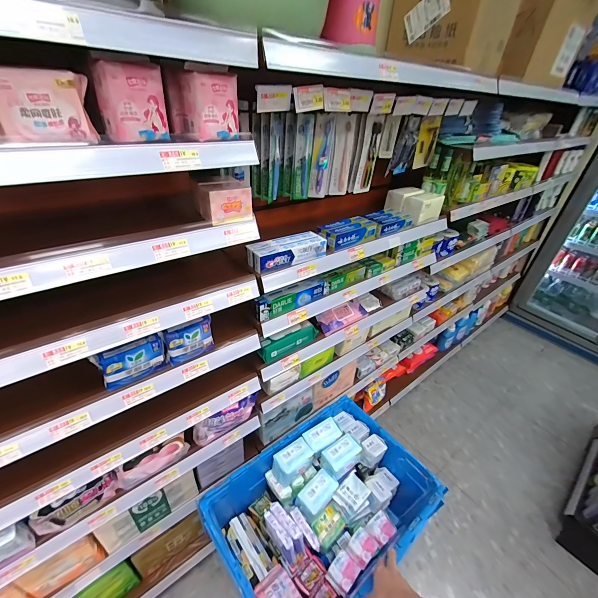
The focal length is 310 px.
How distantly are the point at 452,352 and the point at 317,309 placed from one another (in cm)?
176.6

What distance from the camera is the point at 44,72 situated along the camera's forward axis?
1.281 feet

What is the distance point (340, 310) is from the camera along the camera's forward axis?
115.1 cm

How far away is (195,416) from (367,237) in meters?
0.739

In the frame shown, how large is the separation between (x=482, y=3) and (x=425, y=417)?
1.910 meters

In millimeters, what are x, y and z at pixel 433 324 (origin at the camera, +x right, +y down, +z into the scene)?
(804, 156, 1848)

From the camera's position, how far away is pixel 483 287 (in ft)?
7.115

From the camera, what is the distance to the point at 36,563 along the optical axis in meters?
0.719

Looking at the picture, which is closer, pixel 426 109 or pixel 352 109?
pixel 352 109

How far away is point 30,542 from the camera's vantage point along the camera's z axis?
0.706 meters

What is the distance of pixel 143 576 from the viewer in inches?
43.06

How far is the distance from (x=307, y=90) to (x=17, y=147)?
51.0cm

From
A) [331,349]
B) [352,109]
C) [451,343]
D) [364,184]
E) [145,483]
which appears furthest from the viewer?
[451,343]

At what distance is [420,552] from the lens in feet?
4.458

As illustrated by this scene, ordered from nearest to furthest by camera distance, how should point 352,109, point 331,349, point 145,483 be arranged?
point 352,109 → point 145,483 → point 331,349

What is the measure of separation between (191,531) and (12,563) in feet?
2.167

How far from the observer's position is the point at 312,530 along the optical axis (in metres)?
0.874

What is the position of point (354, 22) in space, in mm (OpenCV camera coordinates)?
(119, -594, 676)

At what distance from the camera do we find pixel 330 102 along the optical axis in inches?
26.73

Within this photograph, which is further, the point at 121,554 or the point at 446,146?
the point at 446,146

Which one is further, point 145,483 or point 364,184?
point 364,184

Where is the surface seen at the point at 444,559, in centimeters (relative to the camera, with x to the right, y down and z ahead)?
(64.1, 115.2, 134.4)

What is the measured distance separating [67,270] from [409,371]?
1.965 metres
